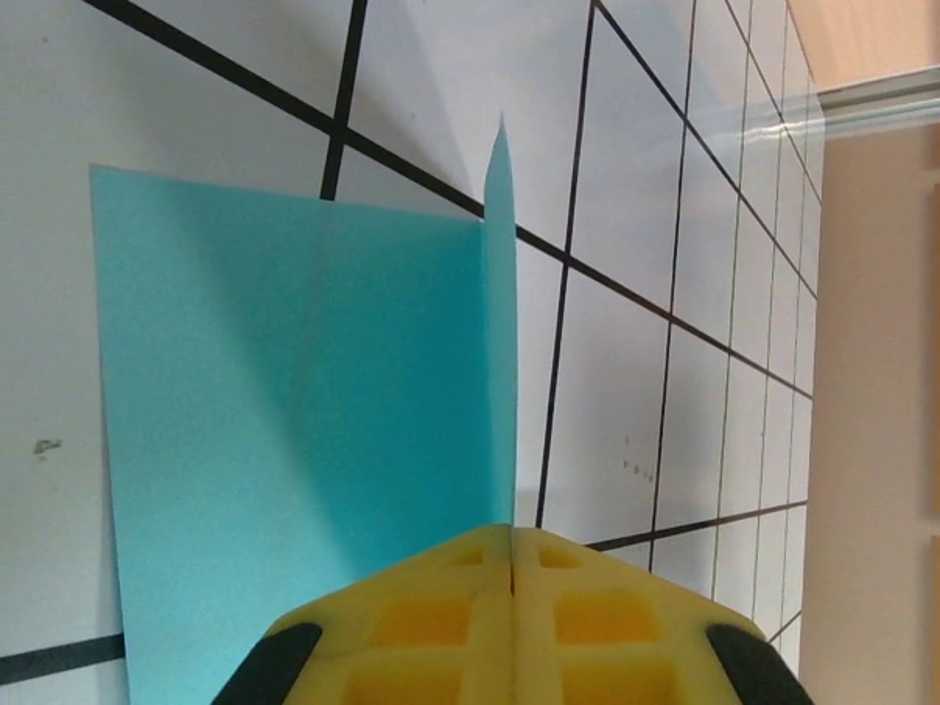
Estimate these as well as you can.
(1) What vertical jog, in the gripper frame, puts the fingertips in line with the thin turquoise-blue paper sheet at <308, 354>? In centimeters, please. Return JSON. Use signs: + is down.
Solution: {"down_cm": -1.3}
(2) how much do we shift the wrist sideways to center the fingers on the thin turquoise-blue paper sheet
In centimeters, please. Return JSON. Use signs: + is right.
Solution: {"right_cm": -4.0}
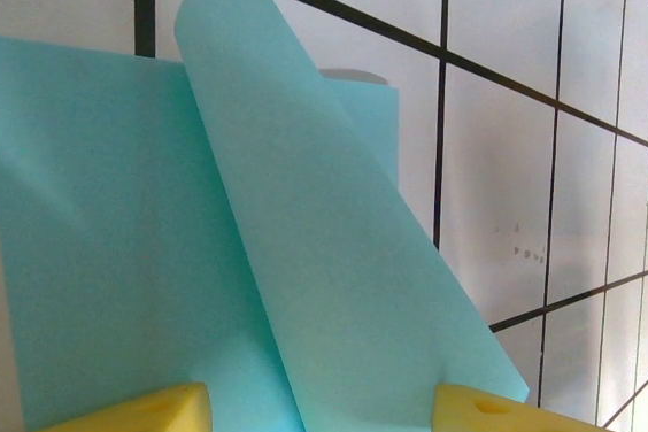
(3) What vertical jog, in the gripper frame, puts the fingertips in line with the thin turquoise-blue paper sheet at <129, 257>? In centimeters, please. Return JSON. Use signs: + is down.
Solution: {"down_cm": -3.2}
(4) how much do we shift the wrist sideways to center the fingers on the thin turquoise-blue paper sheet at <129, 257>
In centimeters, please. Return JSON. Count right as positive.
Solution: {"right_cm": -3.6}
